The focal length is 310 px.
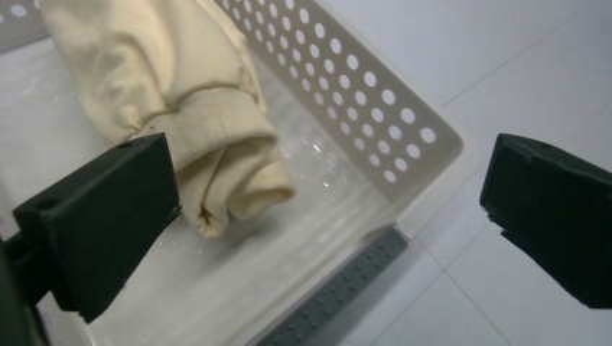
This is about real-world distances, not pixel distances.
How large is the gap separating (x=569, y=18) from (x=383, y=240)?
1.384 feet

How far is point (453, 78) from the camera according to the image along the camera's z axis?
0.947 feet

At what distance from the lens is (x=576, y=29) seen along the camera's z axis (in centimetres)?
35.4

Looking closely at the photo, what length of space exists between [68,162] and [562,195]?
0.249 meters

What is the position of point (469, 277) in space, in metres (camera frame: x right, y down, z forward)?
(0.108, 0.069, 0.206)

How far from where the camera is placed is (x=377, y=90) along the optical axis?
17.7cm

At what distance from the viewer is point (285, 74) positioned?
0.243m

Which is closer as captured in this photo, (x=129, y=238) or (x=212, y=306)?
(x=129, y=238)

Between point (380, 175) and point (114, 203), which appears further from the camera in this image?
point (380, 175)

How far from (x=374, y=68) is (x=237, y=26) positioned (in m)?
0.147

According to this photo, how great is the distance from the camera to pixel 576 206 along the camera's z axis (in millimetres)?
63

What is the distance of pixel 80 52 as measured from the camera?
17.4 centimetres

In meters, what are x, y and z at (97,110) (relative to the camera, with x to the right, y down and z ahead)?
(-0.113, -0.034, 0.168)

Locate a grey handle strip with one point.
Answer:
[339, 289]

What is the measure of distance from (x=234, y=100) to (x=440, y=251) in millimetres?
165

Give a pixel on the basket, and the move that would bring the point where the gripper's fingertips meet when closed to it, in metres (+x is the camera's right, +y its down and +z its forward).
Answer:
(376, 94), offset (0.035, -0.041, 0.072)

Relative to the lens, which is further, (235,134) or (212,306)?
(212,306)

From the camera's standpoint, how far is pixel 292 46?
218 mm

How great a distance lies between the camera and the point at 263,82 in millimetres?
252
